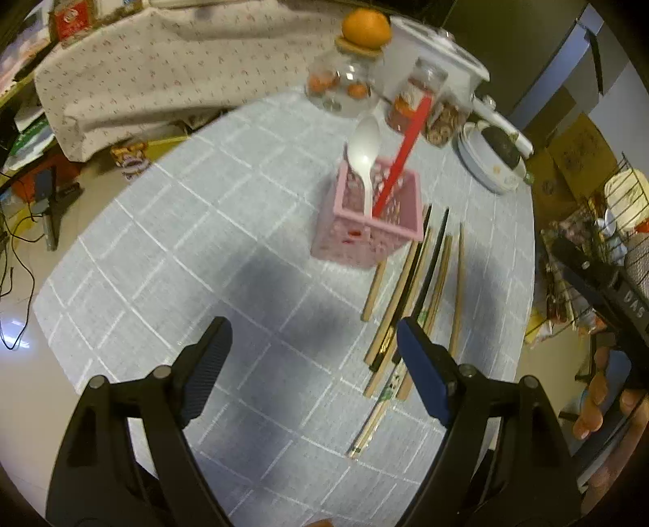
Q1. Estimate how far from the lens the red utensil @ (400,156) is.
A1. That's 20.0 centimeters.

Q2. Estimate how far from the lens the spot at pixel (246,392) is.
A2. That's 19.9 centimeters.

Q3. Estimate how far from the lens the pink basket @ (365,227) is.
A3. That's 19.4 centimeters.

Q4. Estimate how far from the lens the spot at pixel (411,141) is.
A4. That's 19.0 centimeters.

Q5. Estimate how far from the lens the white spoon @ (365,154) is.
A5. That's 19.6 centimeters.

Q6. Estimate how far from the lens the spot at pixel (394,154) is.
A6. That's 36.6 centimeters.

Q7. i need the depth for the spot at pixel (322,182)
A7. The spot at pixel (322,182) sits about 30.8 centimeters away.

